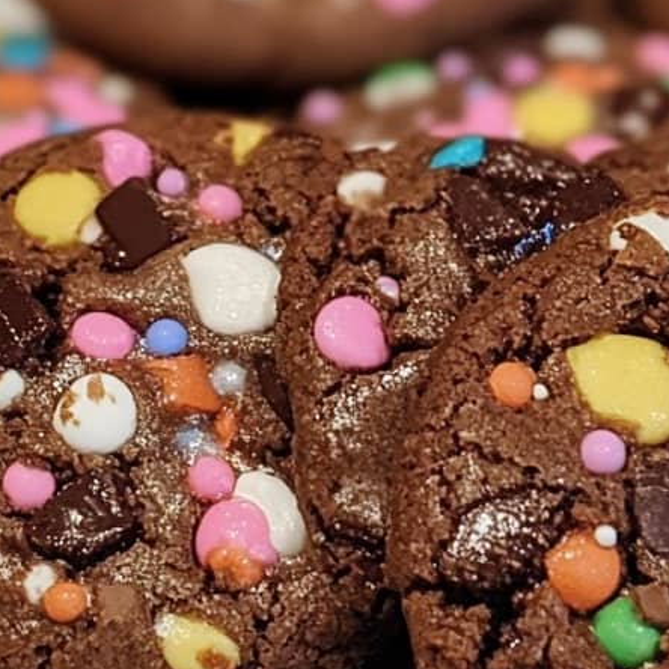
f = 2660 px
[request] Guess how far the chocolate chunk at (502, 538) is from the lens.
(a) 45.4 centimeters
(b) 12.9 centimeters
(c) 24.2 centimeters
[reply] (c) 24.2 centimeters
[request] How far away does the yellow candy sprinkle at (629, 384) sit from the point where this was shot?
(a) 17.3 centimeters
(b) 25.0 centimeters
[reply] (b) 25.0 centimeters
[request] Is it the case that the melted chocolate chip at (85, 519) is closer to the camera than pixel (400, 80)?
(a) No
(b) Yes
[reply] (b) Yes
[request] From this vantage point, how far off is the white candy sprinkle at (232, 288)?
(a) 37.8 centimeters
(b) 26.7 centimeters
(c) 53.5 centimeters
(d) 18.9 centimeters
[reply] (b) 26.7 centimeters
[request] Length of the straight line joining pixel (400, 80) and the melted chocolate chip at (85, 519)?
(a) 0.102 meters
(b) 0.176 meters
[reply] (a) 0.102 meters
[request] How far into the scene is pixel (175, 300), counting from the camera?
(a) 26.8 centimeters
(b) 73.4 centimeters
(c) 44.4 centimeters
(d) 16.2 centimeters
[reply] (a) 26.8 centimeters
